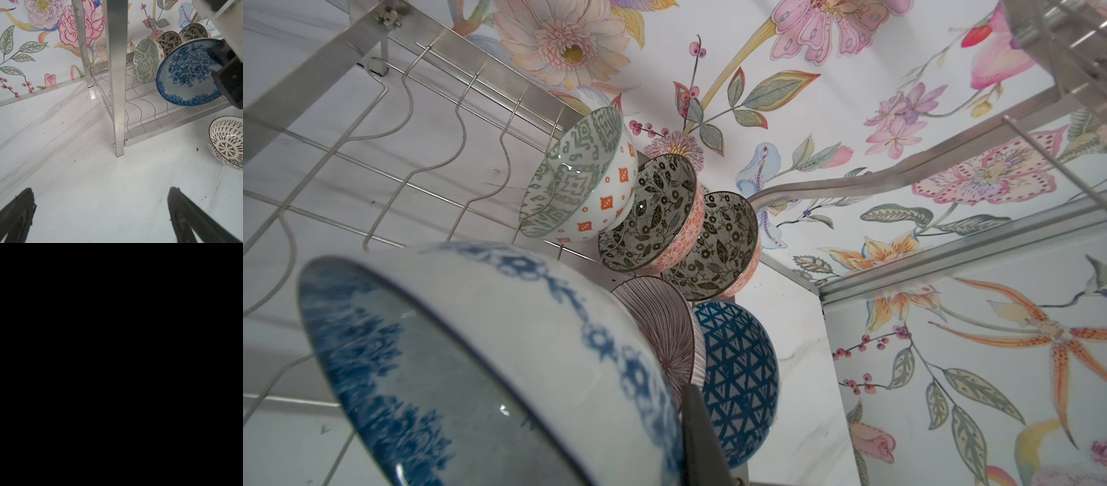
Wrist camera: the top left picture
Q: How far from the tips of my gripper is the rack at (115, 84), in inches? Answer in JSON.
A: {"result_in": 4.8}
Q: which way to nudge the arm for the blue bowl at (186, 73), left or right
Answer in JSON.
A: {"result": "right"}
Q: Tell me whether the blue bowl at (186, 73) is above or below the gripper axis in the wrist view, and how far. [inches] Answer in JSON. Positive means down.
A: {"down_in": -1.6}
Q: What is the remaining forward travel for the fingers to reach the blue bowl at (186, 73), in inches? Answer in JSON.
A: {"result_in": 8.4}
